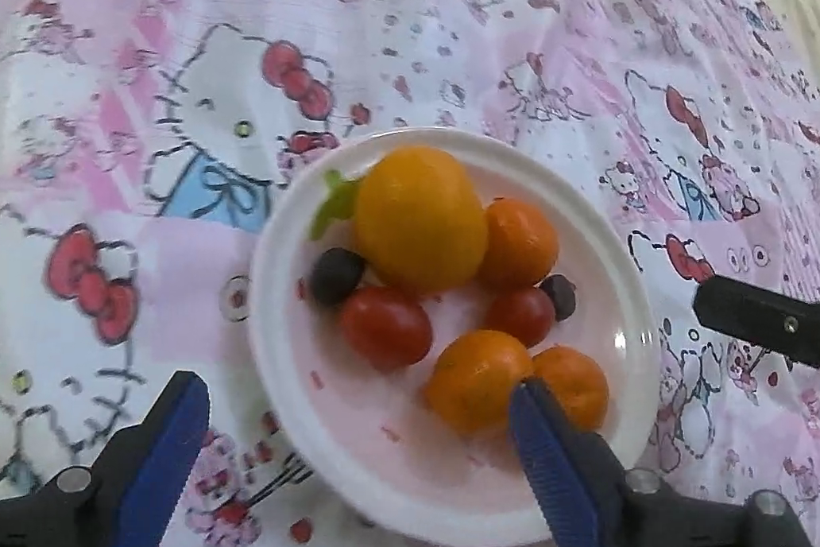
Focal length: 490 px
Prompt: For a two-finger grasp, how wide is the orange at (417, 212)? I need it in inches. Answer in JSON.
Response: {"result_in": 2.2}

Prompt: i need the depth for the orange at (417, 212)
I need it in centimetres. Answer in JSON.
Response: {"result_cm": 18.5}

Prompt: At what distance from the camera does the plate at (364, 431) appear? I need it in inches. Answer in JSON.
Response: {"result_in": 7.3}

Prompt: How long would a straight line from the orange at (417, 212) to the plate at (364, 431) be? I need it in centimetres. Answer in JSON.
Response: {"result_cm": 8.8}

